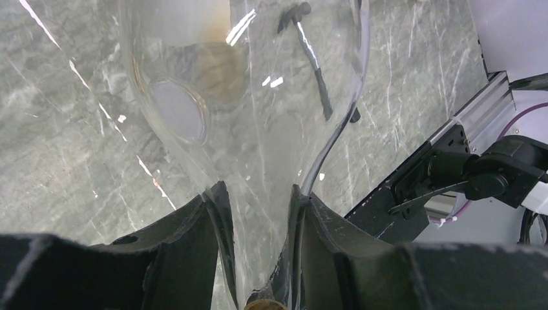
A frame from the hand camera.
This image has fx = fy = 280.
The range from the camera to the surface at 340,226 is 88mm.
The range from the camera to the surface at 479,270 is 32mm.
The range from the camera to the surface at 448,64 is 482mm.
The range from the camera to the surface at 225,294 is 324mm.
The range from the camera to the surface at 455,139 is 491mm.
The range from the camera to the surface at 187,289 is 74mm.
